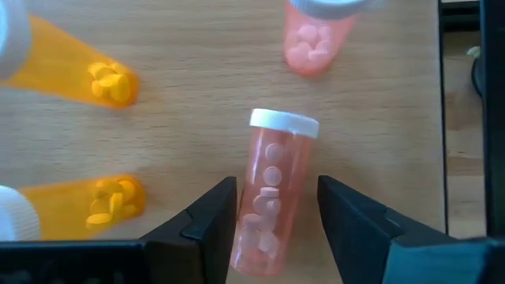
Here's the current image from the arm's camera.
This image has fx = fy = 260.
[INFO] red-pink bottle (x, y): (271,189)
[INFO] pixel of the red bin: Not in the image
